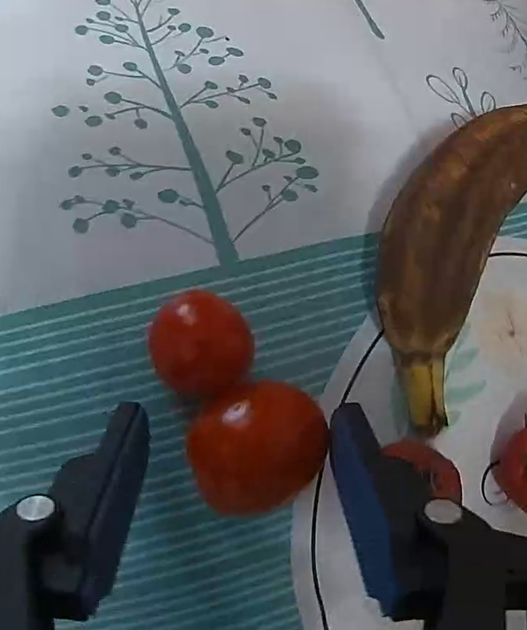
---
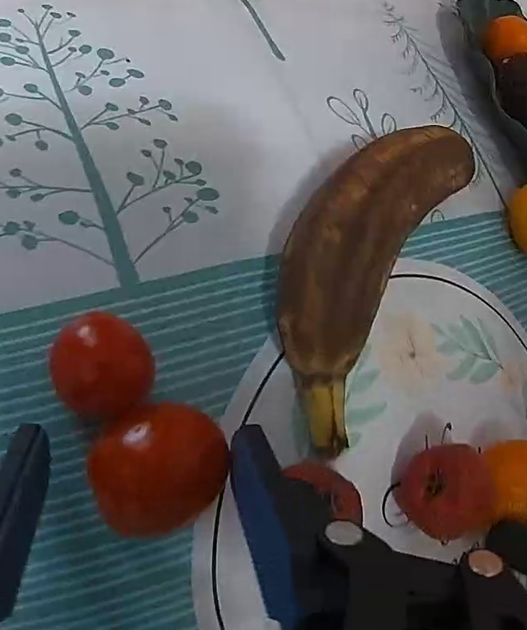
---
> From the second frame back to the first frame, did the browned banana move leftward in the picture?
no
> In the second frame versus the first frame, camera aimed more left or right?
right
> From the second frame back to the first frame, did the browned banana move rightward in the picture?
yes
